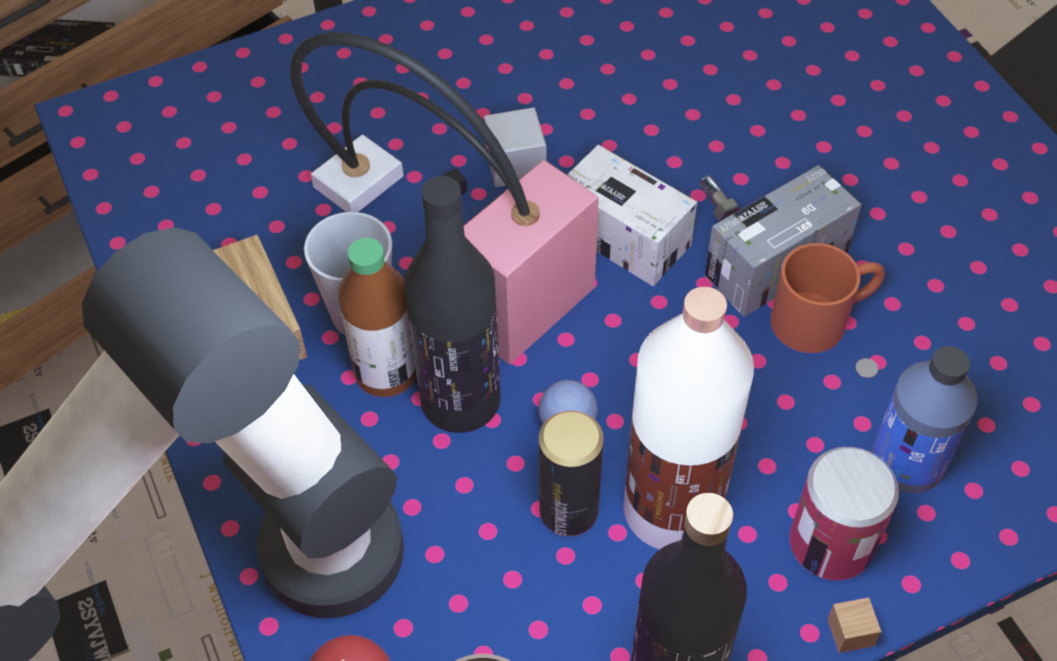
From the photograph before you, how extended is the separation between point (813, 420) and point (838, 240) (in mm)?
192

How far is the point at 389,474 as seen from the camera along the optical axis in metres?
1.08

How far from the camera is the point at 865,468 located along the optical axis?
114.4 cm

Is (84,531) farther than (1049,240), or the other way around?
(1049,240)

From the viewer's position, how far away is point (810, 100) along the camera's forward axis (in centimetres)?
153.1

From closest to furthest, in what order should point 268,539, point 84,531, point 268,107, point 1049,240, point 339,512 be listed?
point 84,531 → point 339,512 → point 268,539 → point 1049,240 → point 268,107

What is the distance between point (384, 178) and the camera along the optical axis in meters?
1.45

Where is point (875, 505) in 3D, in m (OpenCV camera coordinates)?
(0.281, 0.141, 1.124)

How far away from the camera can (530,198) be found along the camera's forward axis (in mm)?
1268

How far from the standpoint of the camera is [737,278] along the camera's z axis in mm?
1337

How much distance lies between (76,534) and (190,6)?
1339 mm

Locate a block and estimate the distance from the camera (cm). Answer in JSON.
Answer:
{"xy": [854, 625], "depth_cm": 115.0}

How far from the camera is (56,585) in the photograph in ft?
7.10

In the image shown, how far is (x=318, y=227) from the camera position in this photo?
4.250 feet

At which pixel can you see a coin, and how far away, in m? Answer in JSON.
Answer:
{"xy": [866, 368], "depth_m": 1.328}

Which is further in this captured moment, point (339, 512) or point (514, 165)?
point (514, 165)

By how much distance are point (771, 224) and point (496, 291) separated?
280mm

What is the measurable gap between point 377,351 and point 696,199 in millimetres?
401

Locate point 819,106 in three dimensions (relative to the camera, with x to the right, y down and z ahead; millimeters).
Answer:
(319, -245, 1525)
